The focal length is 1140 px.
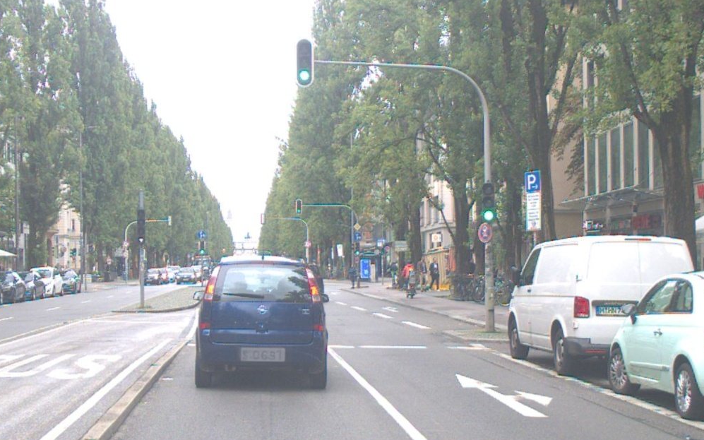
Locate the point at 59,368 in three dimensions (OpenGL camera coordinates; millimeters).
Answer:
(-3999, -1937, -15324)

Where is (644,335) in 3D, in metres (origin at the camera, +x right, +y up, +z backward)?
(3.41, -1.29, -13.60)

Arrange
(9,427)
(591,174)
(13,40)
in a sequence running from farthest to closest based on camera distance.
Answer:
1. (13,40)
2. (591,174)
3. (9,427)

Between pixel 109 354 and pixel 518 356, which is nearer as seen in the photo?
pixel 109 354

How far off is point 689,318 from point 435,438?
3578 millimetres

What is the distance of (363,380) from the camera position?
15.5m

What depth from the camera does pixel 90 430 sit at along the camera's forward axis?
9.58 meters

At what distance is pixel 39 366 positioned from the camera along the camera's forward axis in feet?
51.0

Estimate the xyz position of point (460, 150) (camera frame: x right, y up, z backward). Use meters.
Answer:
(4.46, 2.73, -47.90)

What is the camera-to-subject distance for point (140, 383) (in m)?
13.4

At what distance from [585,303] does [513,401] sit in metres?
3.46

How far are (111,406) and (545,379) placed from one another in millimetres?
6879

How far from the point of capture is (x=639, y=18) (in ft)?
85.6

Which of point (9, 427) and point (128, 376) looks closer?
point (9, 427)

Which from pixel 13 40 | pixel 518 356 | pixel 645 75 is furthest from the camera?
pixel 13 40

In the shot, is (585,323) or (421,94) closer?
(585,323)

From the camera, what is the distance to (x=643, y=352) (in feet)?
44.4

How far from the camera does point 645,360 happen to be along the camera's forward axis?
13.6 meters

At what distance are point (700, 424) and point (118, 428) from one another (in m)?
5.88

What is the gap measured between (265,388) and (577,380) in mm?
4550

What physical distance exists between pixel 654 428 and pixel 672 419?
30.7 inches

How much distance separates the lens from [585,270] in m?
16.3

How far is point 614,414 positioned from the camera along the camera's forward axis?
12.2m
